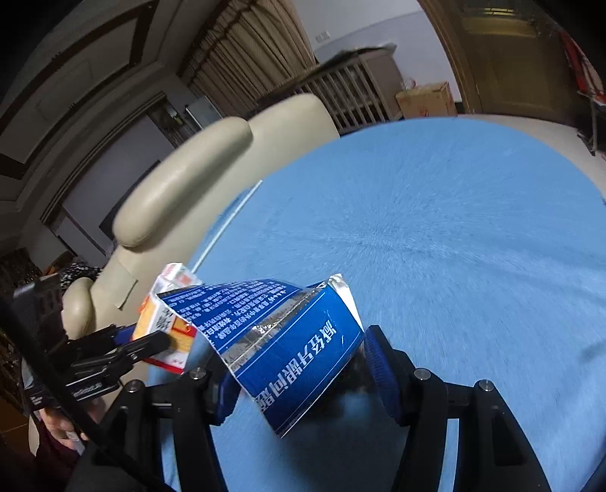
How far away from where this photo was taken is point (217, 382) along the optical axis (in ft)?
0.234

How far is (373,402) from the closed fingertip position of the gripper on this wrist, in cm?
8.3

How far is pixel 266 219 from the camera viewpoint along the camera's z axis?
436 millimetres

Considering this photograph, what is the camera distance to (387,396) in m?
0.076

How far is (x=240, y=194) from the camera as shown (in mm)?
648

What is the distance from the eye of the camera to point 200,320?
0.257 feet

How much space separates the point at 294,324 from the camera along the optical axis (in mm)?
97

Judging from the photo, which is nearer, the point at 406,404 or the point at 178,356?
the point at 406,404

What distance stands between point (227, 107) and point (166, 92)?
1.418 metres

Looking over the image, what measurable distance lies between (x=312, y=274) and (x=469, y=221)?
0.188 meters

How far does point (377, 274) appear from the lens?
0.729 ft

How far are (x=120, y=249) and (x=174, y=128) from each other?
4.247 meters

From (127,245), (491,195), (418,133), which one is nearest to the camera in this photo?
(491,195)

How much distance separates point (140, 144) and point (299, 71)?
300.5 cm

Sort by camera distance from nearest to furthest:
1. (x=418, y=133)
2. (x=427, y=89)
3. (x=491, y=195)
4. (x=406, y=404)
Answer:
(x=406, y=404)
(x=491, y=195)
(x=418, y=133)
(x=427, y=89)

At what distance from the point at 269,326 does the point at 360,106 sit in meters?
2.138

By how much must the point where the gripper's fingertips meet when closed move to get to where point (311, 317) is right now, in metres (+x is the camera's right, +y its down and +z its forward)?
(0.001, -0.013, -0.024)

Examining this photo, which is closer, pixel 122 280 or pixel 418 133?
pixel 418 133

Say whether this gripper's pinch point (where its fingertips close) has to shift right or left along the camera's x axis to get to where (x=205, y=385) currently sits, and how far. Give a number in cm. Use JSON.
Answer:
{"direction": "left", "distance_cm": 3.7}

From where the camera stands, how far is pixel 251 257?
0.371 meters

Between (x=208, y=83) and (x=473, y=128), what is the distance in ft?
14.412

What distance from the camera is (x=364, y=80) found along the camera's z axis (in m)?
1.383

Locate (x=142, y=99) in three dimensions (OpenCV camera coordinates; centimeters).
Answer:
(-295.7, -299.7, 256.4)

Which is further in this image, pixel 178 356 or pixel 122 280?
pixel 122 280

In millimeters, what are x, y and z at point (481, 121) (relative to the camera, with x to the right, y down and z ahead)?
(356, -293, 301)

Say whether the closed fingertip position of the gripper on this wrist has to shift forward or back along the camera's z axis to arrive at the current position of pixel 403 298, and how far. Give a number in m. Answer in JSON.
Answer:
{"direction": "forward", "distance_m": 0.061}

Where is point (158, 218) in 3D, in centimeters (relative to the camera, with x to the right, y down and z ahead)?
(-39.8, -12.7, 52.4)
